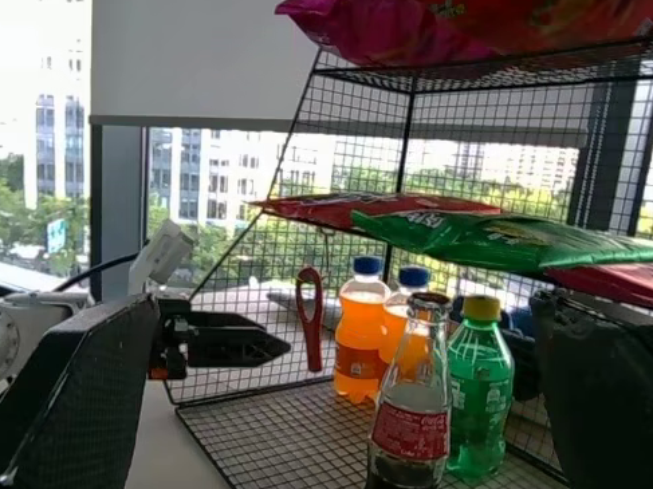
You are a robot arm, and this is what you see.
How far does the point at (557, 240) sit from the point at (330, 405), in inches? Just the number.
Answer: 12.1
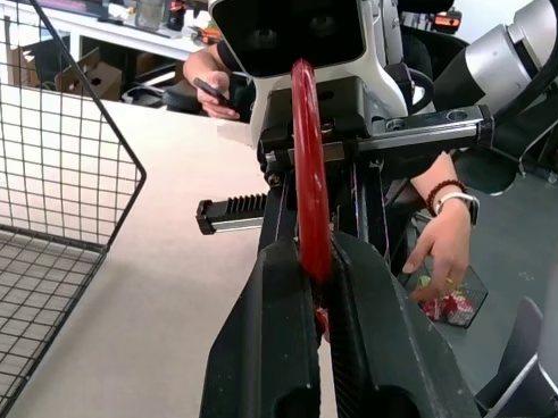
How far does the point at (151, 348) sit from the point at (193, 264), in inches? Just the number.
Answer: 3.7
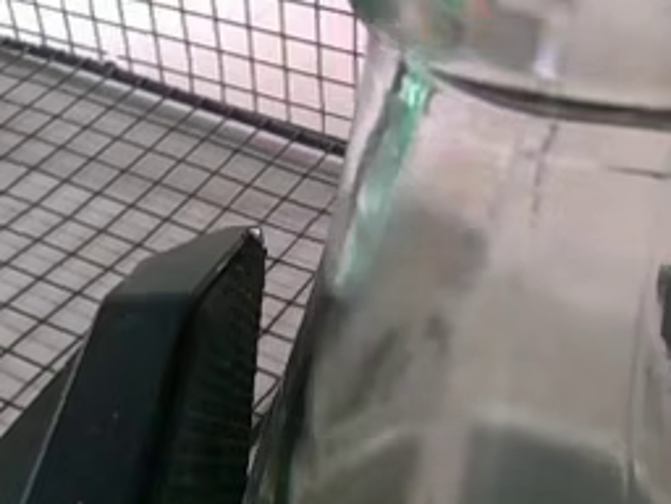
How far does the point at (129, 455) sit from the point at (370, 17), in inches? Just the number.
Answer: 1.3
